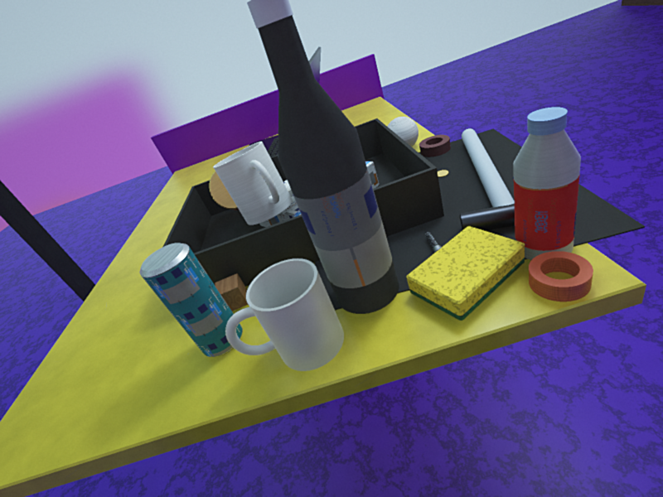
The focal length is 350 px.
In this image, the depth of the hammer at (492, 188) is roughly 19 inches.
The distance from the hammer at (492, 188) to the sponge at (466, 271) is 7 inches.
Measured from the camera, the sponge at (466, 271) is 14 inches away.
